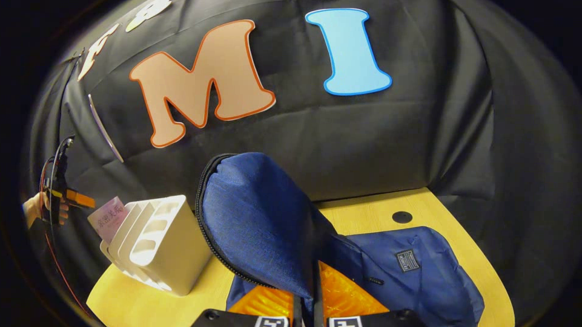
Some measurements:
**Check whether the bookshelf near [166, 250] lies at a greater depth than the schoolbag near [426, 286]. Answer in JSON.**
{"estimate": true}

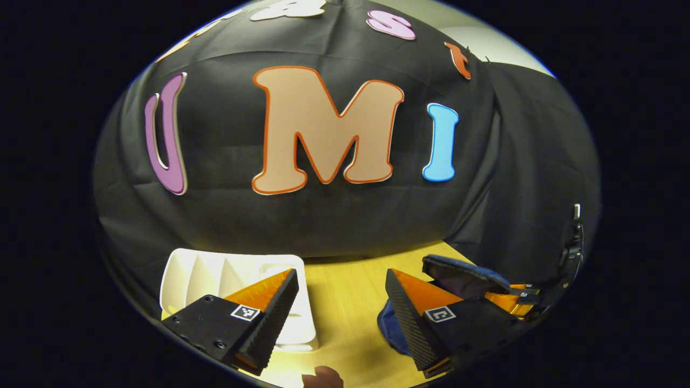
**Check whether the point at [243, 87] lies at a greater depth than the point at [427, 228]. Answer in JSON.**
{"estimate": false}

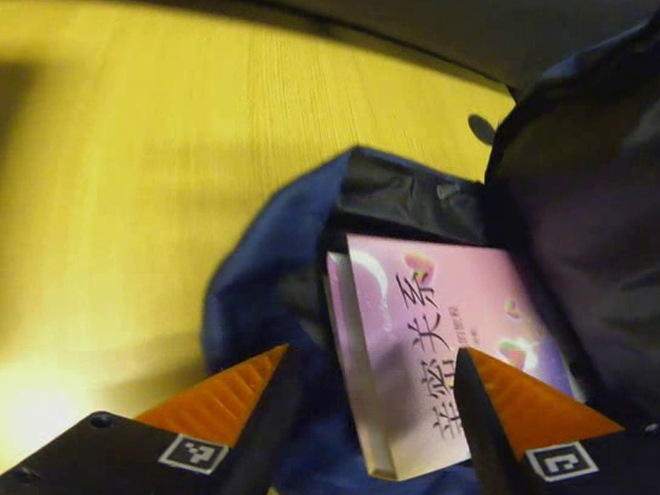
**Check whether the point at [613, 452] lies at a greater depth than the point at [179, 429]. Answer in JSON.**
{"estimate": false}

